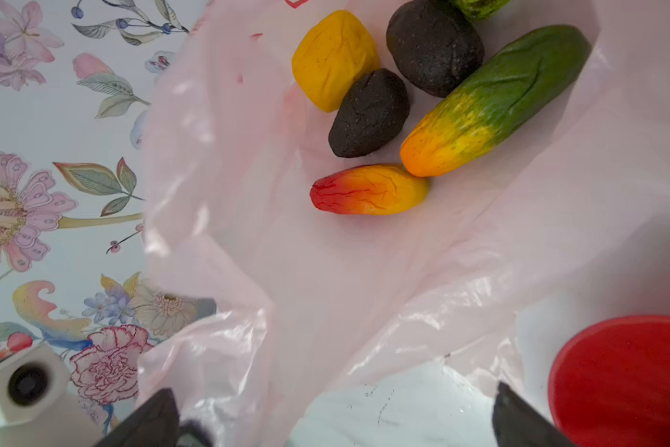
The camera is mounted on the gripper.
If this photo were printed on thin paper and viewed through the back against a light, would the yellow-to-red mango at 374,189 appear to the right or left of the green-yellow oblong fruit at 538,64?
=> right
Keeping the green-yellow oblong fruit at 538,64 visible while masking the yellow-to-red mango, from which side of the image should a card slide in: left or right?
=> left
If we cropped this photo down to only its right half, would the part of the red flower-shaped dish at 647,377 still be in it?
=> yes
